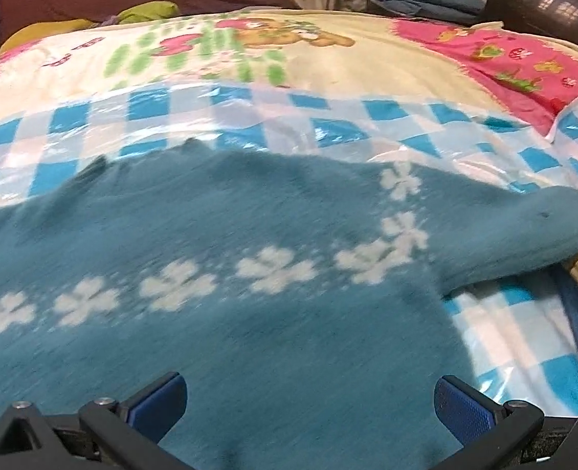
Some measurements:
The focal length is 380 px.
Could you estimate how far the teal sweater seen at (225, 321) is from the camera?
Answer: 9.6 in
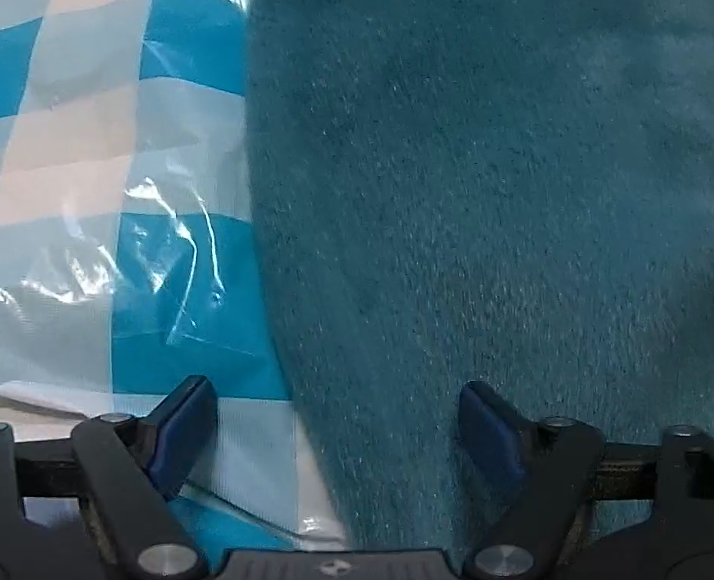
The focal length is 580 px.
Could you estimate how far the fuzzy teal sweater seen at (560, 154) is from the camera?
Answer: 8.1 in
